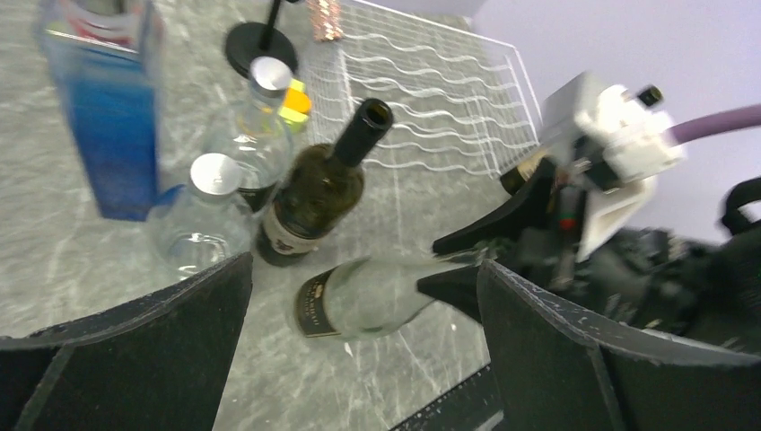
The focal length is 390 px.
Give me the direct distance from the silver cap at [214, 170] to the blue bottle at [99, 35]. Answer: Looks like 9.9 centimeters.
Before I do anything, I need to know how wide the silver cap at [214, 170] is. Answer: 3.3 centimeters
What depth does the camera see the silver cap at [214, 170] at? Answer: Roughly 26.7 centimeters from the viewpoint.
